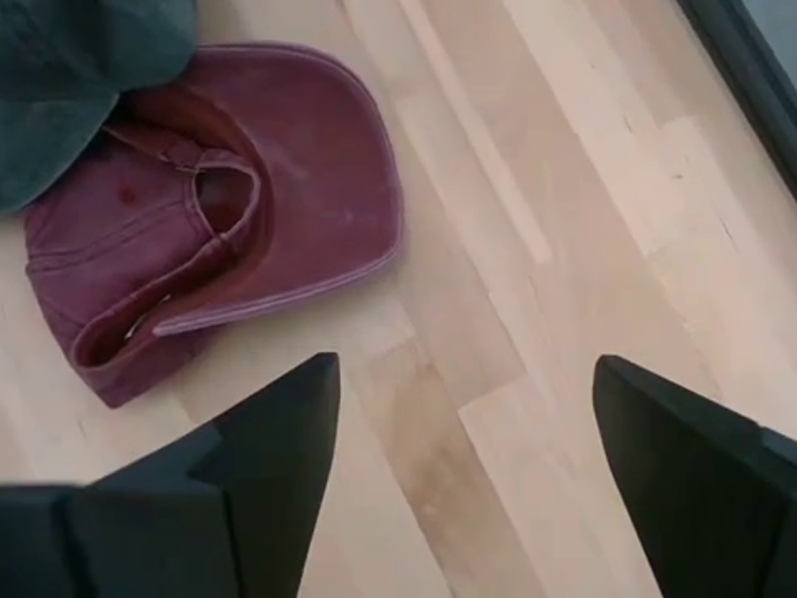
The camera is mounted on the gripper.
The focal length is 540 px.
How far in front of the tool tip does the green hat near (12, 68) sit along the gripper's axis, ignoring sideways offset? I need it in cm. 18.8 centimetres
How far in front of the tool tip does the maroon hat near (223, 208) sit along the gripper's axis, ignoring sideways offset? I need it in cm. 21.7 centimetres
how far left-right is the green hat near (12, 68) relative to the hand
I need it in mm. left: 208 millimetres
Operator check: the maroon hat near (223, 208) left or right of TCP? left
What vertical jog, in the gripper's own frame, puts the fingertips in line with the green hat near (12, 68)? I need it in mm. up: 71 millimetres
